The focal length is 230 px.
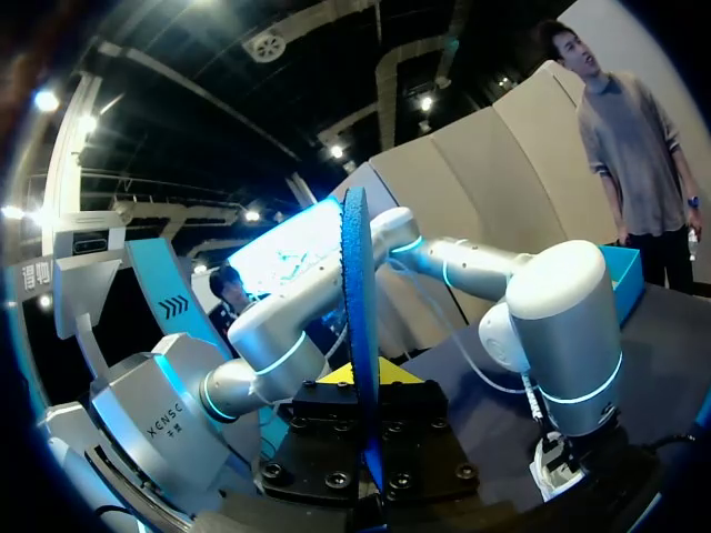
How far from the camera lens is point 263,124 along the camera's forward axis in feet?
11.77

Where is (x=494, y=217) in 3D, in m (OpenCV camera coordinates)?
(1.153, -0.523, 1.924)

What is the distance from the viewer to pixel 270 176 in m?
5.17

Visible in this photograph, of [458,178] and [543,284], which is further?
[458,178]

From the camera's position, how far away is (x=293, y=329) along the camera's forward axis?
1.208 feet

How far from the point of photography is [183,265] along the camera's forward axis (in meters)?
2.08

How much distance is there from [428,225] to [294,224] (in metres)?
1.08

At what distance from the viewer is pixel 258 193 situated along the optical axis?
17.853ft

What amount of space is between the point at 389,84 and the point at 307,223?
4289 millimetres

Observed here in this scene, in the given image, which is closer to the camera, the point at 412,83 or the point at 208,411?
the point at 208,411

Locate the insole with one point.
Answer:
(358, 312)

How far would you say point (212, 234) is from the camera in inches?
206.72

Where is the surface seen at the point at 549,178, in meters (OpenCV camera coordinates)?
(1.738, -0.927, 1.653)

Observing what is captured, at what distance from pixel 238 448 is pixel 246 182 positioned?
5917mm

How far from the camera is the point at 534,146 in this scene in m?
1.58

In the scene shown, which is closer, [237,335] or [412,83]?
[237,335]

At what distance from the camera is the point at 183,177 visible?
133.55 inches

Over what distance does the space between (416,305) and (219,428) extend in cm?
190.4
